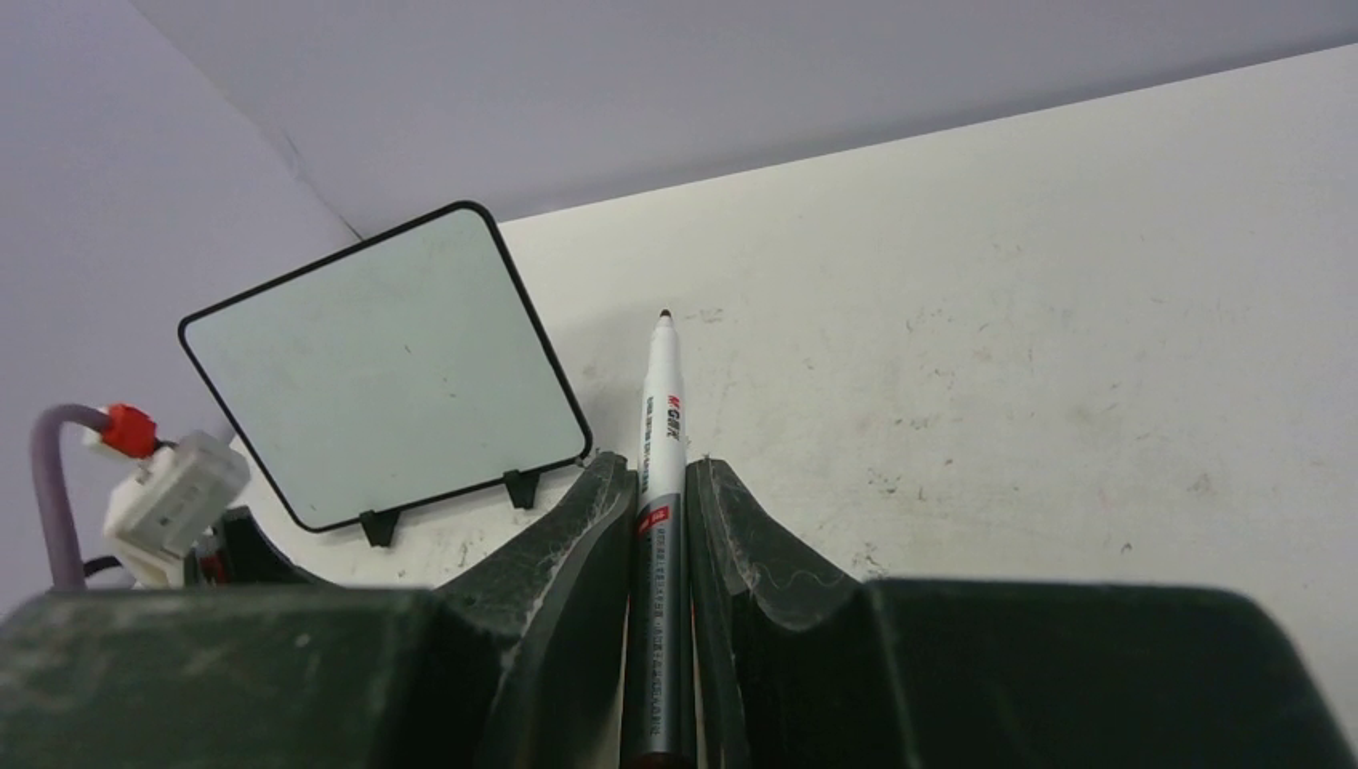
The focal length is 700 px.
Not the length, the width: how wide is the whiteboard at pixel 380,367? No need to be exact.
The width of the whiteboard at pixel 380,367 is 21 centimeters.

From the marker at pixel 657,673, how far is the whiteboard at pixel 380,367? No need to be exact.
The direct distance between the marker at pixel 657,673 and the whiteboard at pixel 380,367 works out to 50 centimeters.

